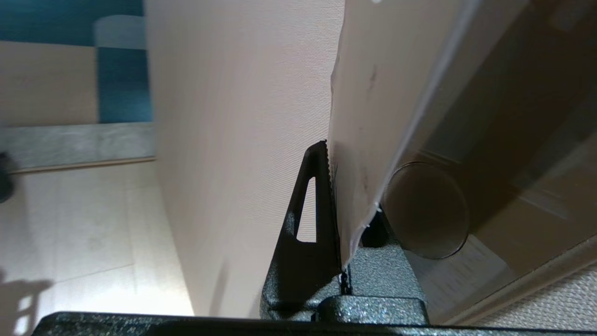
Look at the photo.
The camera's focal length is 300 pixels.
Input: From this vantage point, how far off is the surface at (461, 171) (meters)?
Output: Around 0.10 meters.
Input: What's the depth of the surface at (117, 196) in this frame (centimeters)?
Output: Around 104 centimeters.
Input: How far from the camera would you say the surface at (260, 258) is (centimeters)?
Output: Around 31 centimeters.
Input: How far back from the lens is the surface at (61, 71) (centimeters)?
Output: Around 139 centimeters.
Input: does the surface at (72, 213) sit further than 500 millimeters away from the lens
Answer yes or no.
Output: Yes.
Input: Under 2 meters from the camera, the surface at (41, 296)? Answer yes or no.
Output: Yes.
